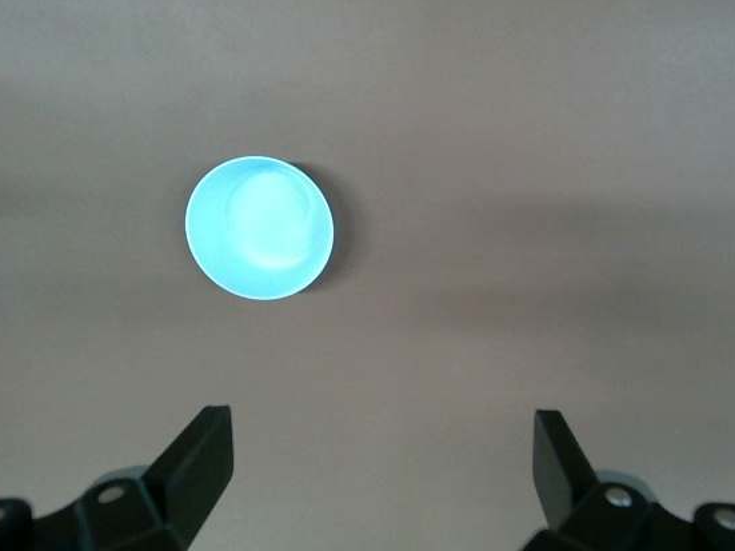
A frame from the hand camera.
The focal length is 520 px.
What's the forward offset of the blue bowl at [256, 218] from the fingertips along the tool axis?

0.301 m ahead.

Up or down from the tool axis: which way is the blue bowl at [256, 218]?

Move up.

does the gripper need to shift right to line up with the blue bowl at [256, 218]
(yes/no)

no

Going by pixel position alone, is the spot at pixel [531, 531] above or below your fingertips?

The spot at pixel [531, 531] appears below the fingertips in the photo.

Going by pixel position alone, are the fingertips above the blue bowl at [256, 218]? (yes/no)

No.

